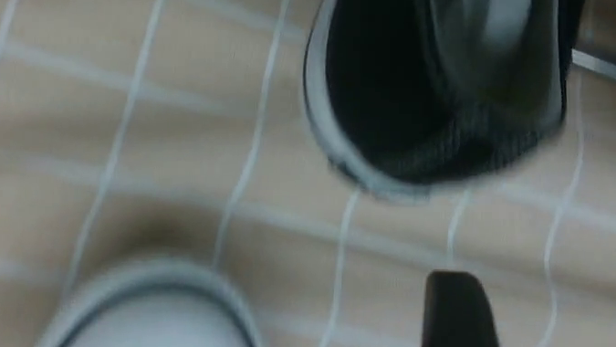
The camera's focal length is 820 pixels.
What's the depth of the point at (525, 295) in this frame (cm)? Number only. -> 35.7
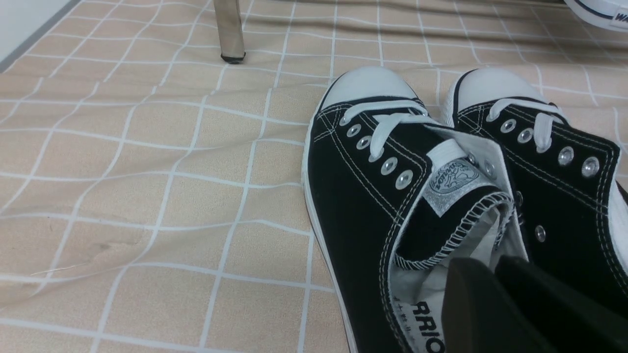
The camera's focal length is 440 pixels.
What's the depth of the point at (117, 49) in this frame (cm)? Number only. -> 42.0
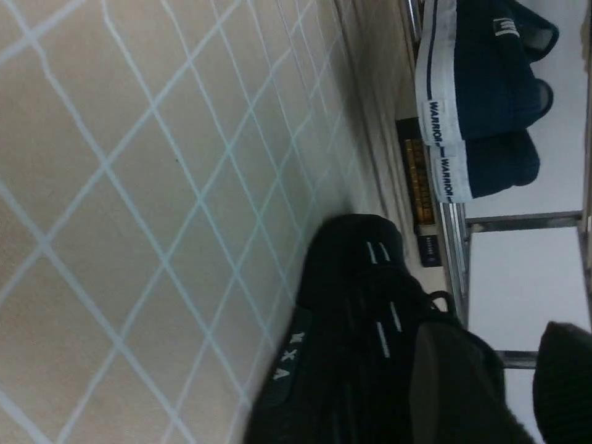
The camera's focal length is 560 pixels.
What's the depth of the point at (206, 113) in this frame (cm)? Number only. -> 25.3
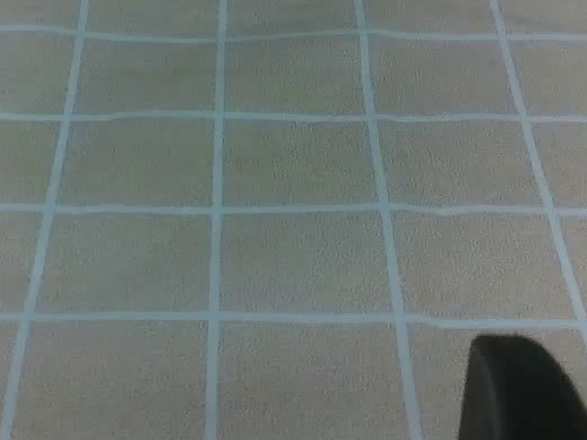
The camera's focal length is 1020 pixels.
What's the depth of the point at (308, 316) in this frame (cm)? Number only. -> 26.7
